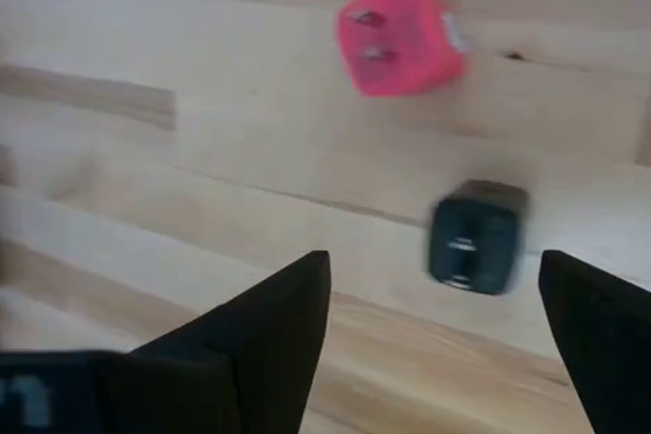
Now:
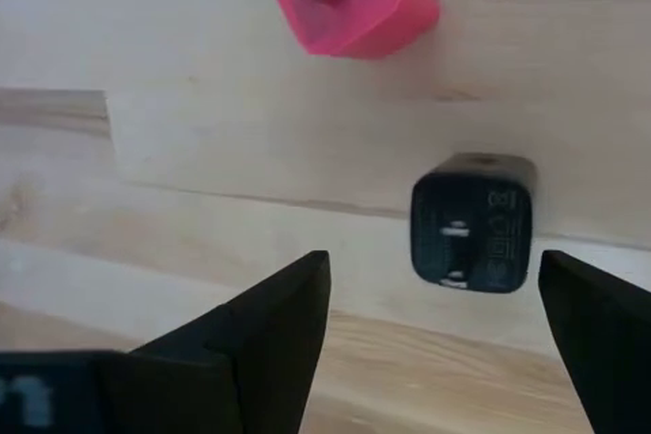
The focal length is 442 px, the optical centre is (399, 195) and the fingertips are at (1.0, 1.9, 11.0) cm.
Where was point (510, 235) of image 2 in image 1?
[505, 252]
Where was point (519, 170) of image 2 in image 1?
[516, 200]
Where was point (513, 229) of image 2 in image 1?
[507, 247]
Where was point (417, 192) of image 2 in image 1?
[439, 211]
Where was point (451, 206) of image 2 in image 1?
[464, 225]
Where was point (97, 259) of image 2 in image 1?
[148, 231]
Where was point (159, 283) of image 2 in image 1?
[201, 258]
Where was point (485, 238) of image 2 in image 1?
[486, 253]
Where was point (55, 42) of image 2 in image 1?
[134, 44]
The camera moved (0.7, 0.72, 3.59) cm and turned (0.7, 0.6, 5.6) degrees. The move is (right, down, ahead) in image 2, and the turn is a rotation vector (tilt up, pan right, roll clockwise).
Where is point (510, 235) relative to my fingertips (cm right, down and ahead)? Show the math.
In image 1: (505, 252)
Lens distortion: small, but the point shifts too little to triangulate reliably
Depth by eye ≈ 11.1 cm
Right of the camera = (x − centre x) × depth ÷ focal length = (510 − 399) × 11.1 ÷ 442 = 2.8 cm
Down from the camera = (y − centre y) × depth ÷ focal length = (235 − 195) × 11.1 ÷ 442 = 1.0 cm
Offset = (right, down, depth) − fingertips = (2.8, 1.0, 11.1) − (1.0, 1.9, 11.0) = (1.8, -0.9, 0.1) cm
Would closing now pinch that exact spot? yes
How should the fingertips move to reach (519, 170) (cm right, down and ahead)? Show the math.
In image 1: (516, 200)
Lens distortion: small
With the camera's turn undone = (516, 200) rotated by (-0.7, -0.6, -5.6) degrees = (511, 194)
Disparity in y = 194 − 170 = 24 px
Pixels from centre = 194 − 195 = -1 px
Depth = (focal length × move down − pixels from centre × move ahead) ÷ disparity = (442 × 0.72 − (-1) × 3.59) ÷ 24 = (318.24 − (-3.59)) ÷ 24 = 321.83 ÷ 24 = 13.4 cm
Right of the camera = (x − centre x) × depth ÷ focal length = (519 − 399) × 13.4 ÷ 442 = 3.6 cm
Down from the camera = (y − centre y) × depth ÷ focal length = (170 − 195) × 13.4 ÷ 442 = -0.8 cm
Offset = (right, down, depth) − fingertips = (3.6, -0.8, 13.4) − (1.0, 1.9, 11.0) = (2.6, -2.7, 2.4) cm
Would closing now pinch that exact spot? no
